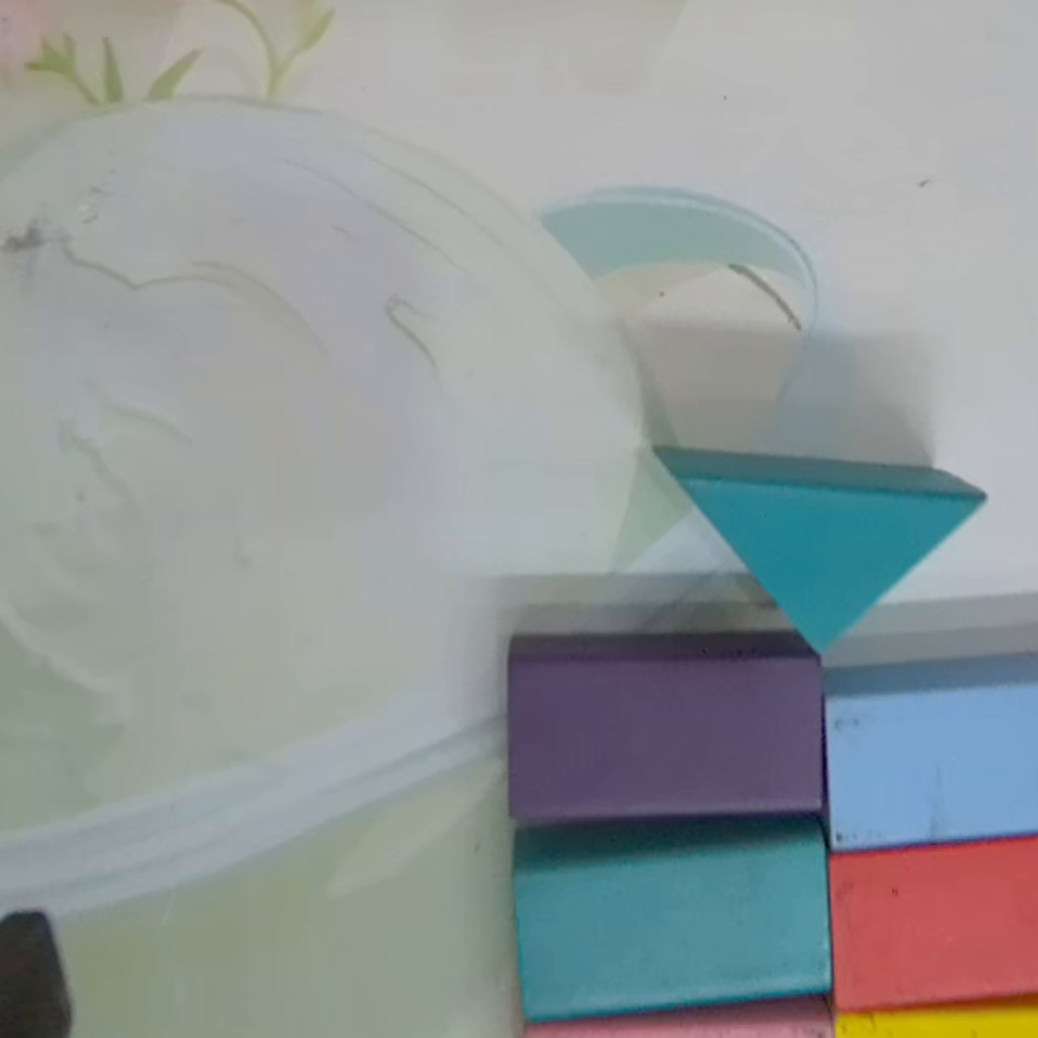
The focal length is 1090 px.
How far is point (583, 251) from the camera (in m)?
0.215
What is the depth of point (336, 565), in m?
0.215
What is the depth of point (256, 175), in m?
0.210
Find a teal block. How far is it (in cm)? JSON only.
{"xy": [663, 915], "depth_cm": 20.6}
